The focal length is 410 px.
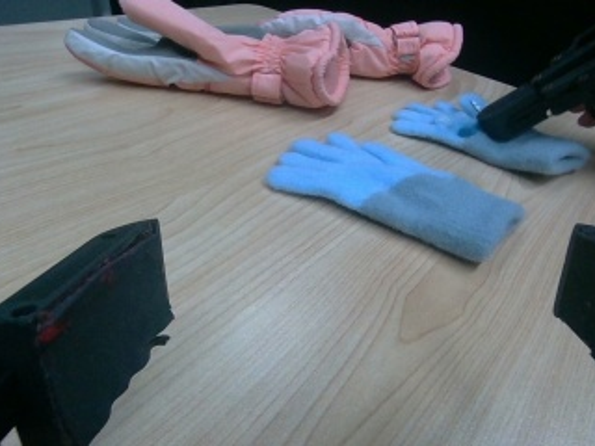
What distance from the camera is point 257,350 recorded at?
0.144m

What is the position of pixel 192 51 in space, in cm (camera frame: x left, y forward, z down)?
(7.9, 31.0, -13.0)

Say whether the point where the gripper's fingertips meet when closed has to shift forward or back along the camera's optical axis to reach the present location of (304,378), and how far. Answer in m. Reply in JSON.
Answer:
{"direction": "forward", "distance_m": 0.024}

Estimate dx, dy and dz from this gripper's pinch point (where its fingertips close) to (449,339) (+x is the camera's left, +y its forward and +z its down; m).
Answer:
(-0.042, 0.041, 0.038)

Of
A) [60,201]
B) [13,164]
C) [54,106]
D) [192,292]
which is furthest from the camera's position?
[54,106]

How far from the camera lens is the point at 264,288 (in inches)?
6.58

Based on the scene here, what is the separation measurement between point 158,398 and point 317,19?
327 millimetres

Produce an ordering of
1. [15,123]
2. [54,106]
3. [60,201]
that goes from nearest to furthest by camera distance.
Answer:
[60,201] → [15,123] → [54,106]

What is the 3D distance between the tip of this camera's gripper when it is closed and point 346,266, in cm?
7.0

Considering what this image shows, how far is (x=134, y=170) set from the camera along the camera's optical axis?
0.228 meters

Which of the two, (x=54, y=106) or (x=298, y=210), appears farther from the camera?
(x=54, y=106)

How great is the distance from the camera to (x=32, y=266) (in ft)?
0.550

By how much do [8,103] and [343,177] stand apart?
0.231 m

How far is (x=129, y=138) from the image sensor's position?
0.840ft

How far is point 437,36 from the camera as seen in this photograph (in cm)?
36.4

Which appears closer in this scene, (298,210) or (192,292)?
(192,292)

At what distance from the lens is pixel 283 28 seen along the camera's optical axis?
13.81 inches

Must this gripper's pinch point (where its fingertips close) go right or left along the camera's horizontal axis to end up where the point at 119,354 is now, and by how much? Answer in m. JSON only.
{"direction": "left", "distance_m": 0.049}

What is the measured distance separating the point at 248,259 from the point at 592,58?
24.6cm

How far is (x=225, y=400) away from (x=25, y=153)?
0.191 meters

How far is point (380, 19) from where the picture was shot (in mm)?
541

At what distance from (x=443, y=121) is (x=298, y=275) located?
7.65 inches

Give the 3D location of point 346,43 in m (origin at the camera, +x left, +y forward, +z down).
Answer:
(-0.045, 0.361, -0.162)

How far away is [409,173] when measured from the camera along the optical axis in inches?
8.97

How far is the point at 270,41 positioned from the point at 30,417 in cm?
30.2

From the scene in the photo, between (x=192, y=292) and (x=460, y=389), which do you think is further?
(x=192, y=292)

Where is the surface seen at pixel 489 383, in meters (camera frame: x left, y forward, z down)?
(-0.069, 0.139, 0.058)
